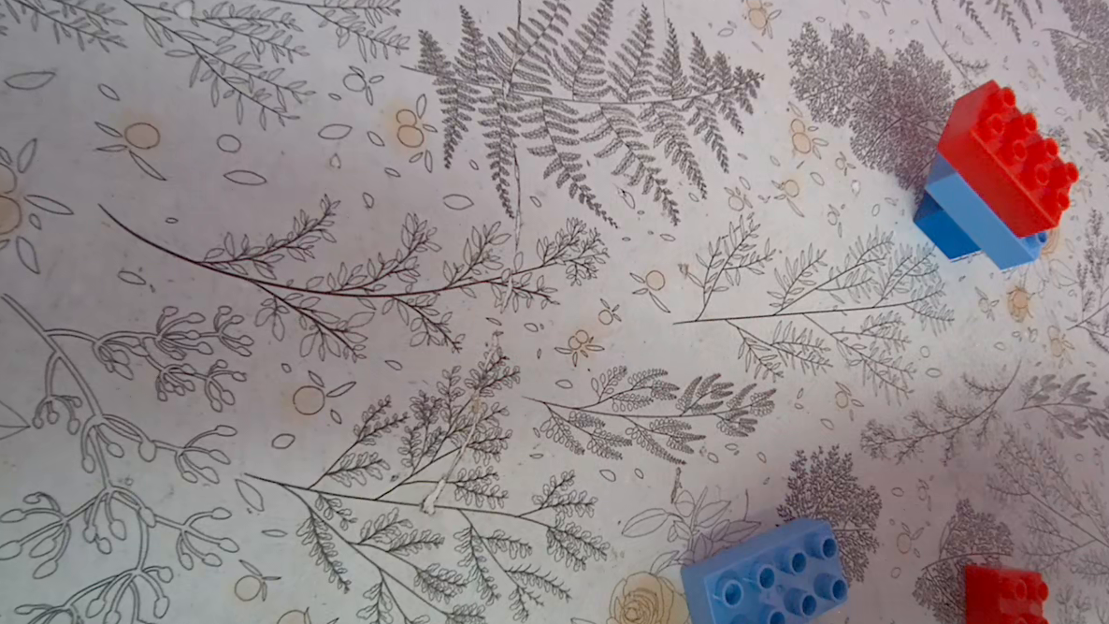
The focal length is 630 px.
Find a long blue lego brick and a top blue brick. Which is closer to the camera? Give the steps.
Long blue lego brick: at (1009, 251), depth ~ 31.3 cm
Top blue brick: at (772, 582), depth ~ 23.9 cm
Comparison: 23.9 < 31.3
Answer: top blue brick
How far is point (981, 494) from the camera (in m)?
0.329
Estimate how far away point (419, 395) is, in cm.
21.6
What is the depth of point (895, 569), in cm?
29.7
